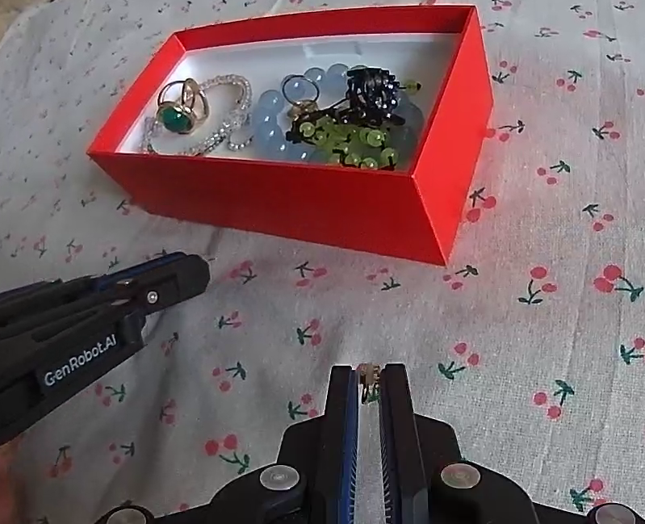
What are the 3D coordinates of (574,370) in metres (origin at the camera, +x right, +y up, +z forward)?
(0.079, -0.035, 0.140)

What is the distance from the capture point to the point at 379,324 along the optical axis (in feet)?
0.583

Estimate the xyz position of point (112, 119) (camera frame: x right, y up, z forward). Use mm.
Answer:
(-112, 74, 240)

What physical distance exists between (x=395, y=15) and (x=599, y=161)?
0.351 feet

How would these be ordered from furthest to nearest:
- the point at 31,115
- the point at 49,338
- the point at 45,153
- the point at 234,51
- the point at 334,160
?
the point at 31,115, the point at 45,153, the point at 234,51, the point at 334,160, the point at 49,338

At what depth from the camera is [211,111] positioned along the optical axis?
237 mm

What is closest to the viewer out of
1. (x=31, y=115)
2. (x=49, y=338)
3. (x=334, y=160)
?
(x=49, y=338)

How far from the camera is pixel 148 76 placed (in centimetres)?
25.5

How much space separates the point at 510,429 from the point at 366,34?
17.6 cm

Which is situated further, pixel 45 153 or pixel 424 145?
pixel 45 153

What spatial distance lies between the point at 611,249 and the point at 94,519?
23.3 centimetres

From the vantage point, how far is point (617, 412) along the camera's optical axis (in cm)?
12.7

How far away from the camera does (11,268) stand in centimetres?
28.9

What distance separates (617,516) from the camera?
6.1 centimetres

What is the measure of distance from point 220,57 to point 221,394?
0.175 m

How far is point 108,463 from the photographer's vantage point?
190mm

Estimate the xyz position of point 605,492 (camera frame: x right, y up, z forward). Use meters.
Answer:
(0.080, -0.068, 0.116)

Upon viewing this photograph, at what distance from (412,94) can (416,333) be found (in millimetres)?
93

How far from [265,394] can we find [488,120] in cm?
15.5

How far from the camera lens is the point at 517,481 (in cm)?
12.9

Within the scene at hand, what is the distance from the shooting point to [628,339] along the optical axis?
13.7cm

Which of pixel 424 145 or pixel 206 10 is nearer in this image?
pixel 424 145
